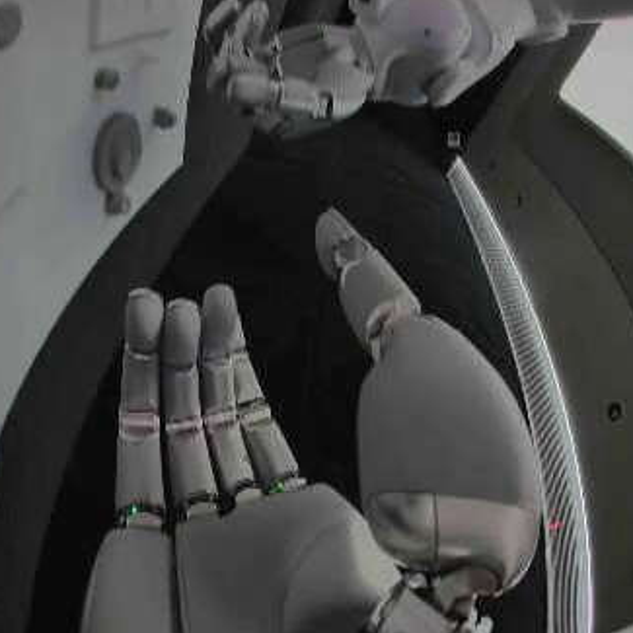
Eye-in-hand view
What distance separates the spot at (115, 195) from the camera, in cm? 20.0cm.
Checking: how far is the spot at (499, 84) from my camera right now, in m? 1.750m.
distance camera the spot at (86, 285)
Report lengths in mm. 209mm.
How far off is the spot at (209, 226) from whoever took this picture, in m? 0.919m.
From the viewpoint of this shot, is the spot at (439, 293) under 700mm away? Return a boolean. False
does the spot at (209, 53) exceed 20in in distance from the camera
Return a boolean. False
